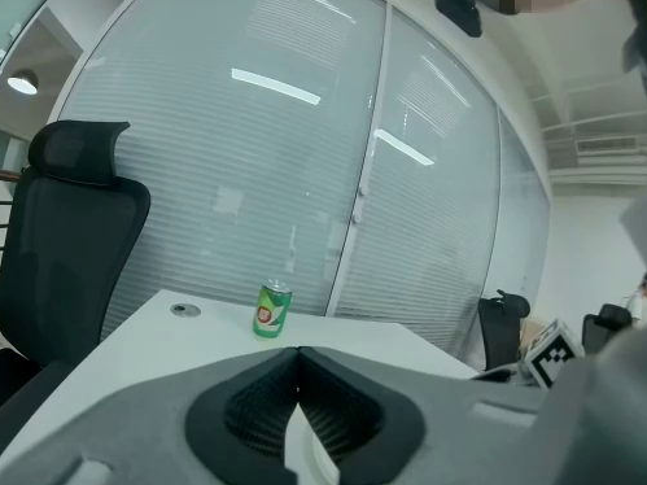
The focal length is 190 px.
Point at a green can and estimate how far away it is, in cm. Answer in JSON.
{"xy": [275, 296], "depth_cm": 37.1}
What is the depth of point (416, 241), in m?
0.73
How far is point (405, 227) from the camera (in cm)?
70.5
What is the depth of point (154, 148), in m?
0.44
